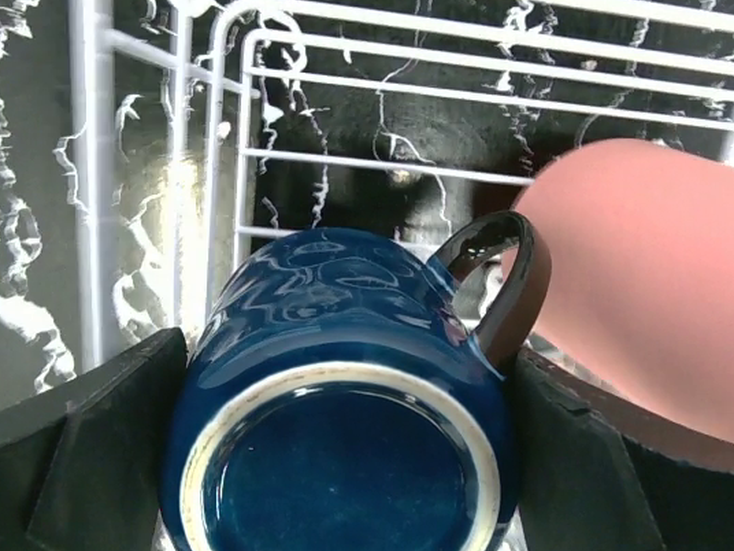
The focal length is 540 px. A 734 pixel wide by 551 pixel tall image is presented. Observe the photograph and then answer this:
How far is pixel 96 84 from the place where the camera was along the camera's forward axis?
209 millimetres

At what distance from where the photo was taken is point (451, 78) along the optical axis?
8.72 inches

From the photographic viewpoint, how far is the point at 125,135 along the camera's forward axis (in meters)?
0.215

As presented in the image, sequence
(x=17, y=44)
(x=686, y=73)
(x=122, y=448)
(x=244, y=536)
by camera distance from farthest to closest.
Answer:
1. (x=686, y=73)
2. (x=17, y=44)
3. (x=244, y=536)
4. (x=122, y=448)

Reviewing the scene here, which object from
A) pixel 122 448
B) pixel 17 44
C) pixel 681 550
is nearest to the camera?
pixel 681 550

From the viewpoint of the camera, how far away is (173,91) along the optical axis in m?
0.212

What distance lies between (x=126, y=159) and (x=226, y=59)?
5.8 centimetres

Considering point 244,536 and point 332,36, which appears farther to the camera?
point 332,36

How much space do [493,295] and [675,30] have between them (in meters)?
0.134

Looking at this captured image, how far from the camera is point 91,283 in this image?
230mm

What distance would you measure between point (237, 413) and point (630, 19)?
8.75 inches

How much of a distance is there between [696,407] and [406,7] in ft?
0.573

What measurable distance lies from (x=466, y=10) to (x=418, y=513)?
18.9cm

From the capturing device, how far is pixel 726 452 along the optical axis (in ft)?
0.226

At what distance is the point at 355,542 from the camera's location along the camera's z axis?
0.116 metres

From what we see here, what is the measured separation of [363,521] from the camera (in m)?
0.115

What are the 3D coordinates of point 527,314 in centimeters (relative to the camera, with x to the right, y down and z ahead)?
(3.8, 0.9, 12.7)

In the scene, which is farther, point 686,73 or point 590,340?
point 686,73

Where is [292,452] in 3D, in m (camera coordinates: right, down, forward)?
(-0.016, 0.037, 0.111)

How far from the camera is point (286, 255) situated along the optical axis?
15.0cm

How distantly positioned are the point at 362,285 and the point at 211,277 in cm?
12.5

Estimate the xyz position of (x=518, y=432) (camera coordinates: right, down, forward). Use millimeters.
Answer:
(33, 34, 118)

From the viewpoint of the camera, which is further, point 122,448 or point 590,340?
point 590,340
